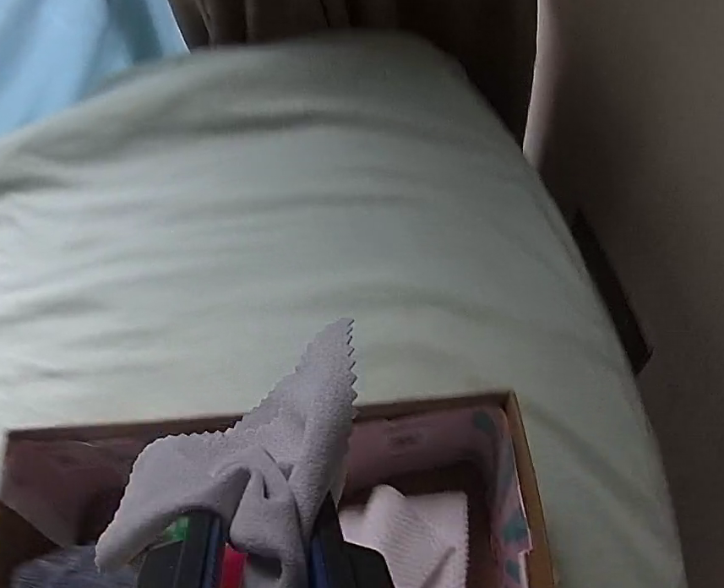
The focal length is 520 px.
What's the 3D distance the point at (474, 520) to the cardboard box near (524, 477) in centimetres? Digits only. 8.4
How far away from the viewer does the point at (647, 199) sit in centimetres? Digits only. 55.0
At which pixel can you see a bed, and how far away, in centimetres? (174, 271), 45.1 cm
